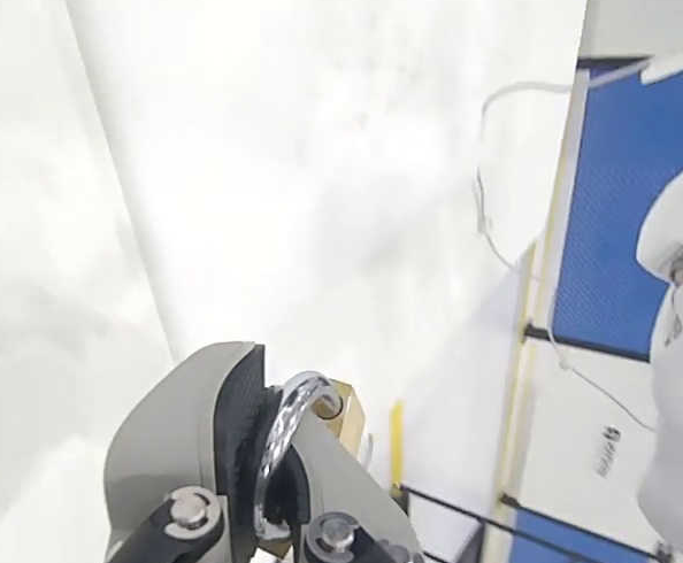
need distance pixel (253, 87) to pixel (636, 145)
1. 635.9 cm 2. 312.1 cm
=> 2.
Distance from camera to pixel (593, 234): does it exceed 200 cm?
1. Yes 2. No
=> 1.
Is pixel (429, 224) more in the foreground than pixel (636, 145)?
1. Yes 2. No
=> 1.
For this image, determine the depth of pixel (528, 379).
1. 638.2 cm 2. 210.3 cm 3. 366.3 cm
=> 3.
the depth at pixel (253, 87)?
1. 22.4 cm 2. 34.6 cm
=> 1.
What distance separates pixel (501, 254) from the camera?
1. 32.6 cm 2. 58.3 cm 3. 104.1 cm 4. 18.3 cm
=> 2.
